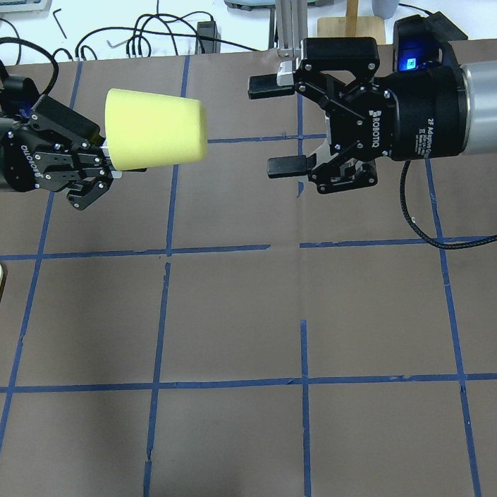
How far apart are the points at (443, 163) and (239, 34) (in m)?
0.623
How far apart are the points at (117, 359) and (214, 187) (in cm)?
35.8
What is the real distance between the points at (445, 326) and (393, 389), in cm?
13.8
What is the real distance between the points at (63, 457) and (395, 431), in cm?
50.9
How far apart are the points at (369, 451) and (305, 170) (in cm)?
47.4
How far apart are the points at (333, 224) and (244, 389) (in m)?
0.330
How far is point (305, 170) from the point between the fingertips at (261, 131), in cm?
5.7
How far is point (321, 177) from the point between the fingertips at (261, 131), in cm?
7.2
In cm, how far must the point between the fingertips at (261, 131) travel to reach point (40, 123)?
20.7
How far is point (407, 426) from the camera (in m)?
0.748
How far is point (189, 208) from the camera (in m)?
0.931
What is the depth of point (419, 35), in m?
0.437
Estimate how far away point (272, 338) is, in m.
0.818
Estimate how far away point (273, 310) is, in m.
0.836
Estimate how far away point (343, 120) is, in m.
0.411
